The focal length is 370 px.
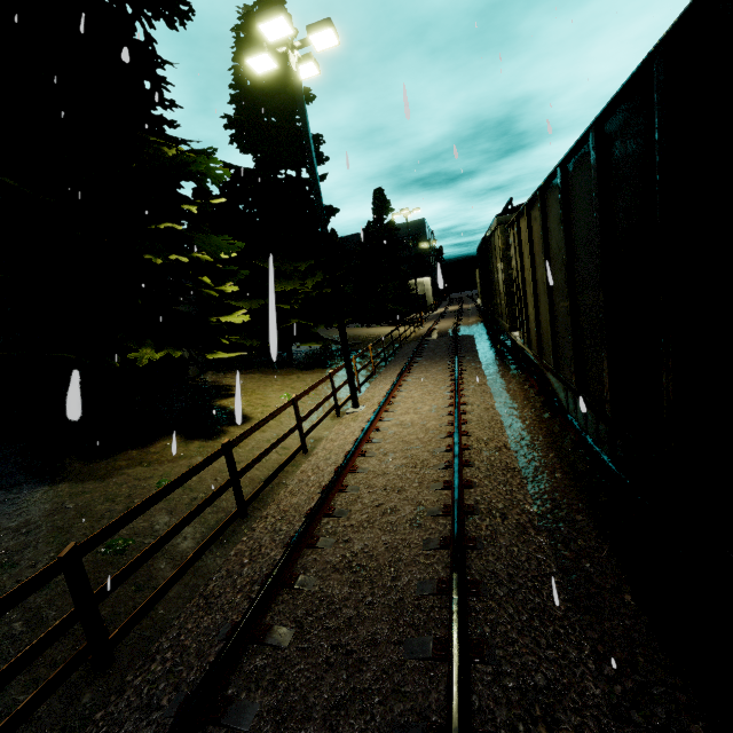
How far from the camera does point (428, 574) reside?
4129 millimetres

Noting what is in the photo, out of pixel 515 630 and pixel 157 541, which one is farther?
pixel 157 541

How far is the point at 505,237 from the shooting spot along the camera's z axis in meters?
10.6

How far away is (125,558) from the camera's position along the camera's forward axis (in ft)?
16.1

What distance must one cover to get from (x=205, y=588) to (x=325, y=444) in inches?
172

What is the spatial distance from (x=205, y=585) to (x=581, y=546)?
4636 millimetres

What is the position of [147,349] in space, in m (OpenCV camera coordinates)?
(-5.00, -0.38, 8.36)

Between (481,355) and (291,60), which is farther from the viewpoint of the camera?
(481,355)

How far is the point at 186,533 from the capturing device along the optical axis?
5551mm

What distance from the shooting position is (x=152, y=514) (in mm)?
5766

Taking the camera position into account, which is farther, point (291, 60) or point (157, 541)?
point (291, 60)

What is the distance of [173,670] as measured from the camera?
11.6 feet

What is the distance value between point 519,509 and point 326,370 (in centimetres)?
1199

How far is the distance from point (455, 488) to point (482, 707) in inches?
109

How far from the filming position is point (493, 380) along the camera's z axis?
11.8m

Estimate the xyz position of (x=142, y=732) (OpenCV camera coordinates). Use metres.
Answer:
(-1.83, 2.99, 3.00)

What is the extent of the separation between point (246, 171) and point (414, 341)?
44.8 feet

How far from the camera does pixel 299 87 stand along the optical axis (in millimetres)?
9586

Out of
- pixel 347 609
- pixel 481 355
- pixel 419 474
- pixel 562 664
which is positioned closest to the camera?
pixel 562 664

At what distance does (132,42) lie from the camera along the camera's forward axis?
30.2 feet

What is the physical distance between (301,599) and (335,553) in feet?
2.48

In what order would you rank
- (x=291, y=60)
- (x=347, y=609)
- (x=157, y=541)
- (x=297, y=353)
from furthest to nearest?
(x=297, y=353), (x=291, y=60), (x=157, y=541), (x=347, y=609)

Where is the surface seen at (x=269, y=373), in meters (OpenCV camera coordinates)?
(-4.19, 0.32, 15.88)
